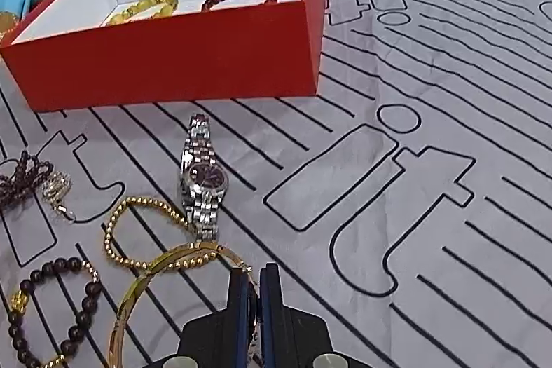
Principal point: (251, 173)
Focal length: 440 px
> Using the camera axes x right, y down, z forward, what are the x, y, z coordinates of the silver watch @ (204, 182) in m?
(-0.027, 0.004, 0.227)
